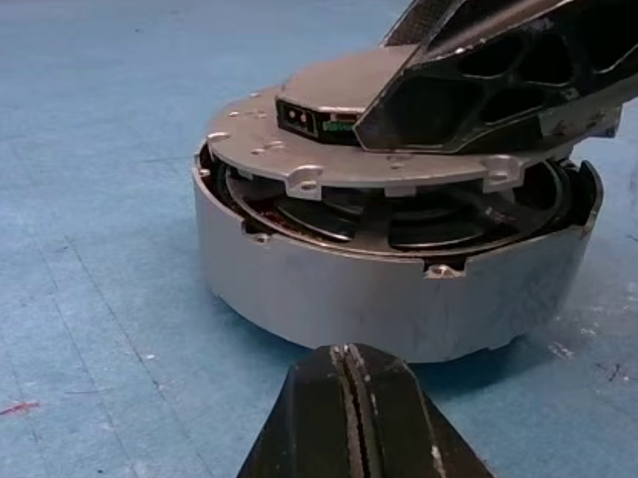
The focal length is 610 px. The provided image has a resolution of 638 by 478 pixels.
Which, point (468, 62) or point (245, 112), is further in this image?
point (245, 112)

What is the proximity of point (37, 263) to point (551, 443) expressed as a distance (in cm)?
13.8

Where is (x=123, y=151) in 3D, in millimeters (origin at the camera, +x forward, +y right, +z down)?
(235, -75, -34)

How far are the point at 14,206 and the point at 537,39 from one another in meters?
0.166

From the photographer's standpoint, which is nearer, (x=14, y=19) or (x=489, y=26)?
(x=489, y=26)

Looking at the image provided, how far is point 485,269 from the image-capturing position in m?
0.119

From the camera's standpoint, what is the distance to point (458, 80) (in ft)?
0.332

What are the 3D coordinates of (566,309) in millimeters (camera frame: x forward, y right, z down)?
(165, 66, 19)

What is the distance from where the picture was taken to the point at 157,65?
329 millimetres

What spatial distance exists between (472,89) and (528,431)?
0.235 ft

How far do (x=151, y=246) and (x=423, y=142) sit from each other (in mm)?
95

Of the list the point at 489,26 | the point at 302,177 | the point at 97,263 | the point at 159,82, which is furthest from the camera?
the point at 159,82

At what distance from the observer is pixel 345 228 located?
12.3 cm

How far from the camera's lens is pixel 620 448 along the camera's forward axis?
0.125 meters

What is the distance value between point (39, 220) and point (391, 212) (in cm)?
12.0

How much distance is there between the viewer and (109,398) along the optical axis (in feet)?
0.413

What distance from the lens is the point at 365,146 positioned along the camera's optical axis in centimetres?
12.2

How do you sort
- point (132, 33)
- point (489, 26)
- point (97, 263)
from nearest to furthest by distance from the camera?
point (489, 26) → point (97, 263) → point (132, 33)

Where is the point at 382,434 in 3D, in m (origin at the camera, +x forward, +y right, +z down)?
(0.070, 0.007, 0.023)

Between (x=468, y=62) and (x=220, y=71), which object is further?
(x=220, y=71)

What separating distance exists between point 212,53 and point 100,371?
25.9 centimetres

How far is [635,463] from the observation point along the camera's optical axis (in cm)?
12.2

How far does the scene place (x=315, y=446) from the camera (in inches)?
2.69
